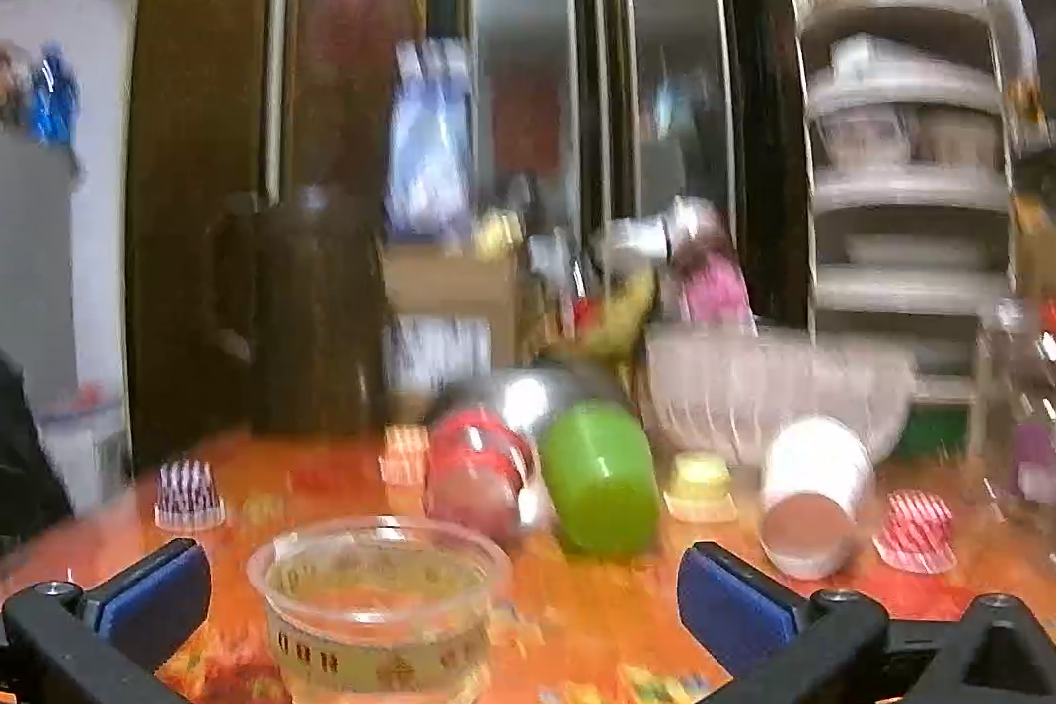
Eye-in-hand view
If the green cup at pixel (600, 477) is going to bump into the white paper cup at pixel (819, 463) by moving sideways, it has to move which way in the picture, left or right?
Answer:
Right
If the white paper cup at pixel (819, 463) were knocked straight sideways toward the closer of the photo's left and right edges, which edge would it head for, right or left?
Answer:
Right
